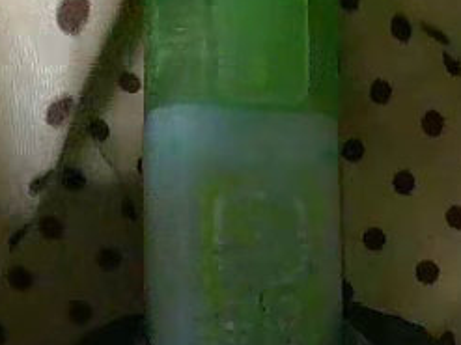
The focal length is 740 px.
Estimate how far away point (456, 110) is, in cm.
10.0
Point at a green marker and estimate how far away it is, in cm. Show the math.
Position in the image: (241, 133)
Edge pixels: (148, 288), (340, 285)
Apparent size = √((340 − 148)² + (288 − 285)²) = 192 px
Real size ≈ 2.2 cm
Distance = focal length × real size ÷ apparent size = 740 × 2.2 ÷ 192 = 8.5 cm
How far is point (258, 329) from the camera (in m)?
0.084
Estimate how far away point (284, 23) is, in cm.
8.0
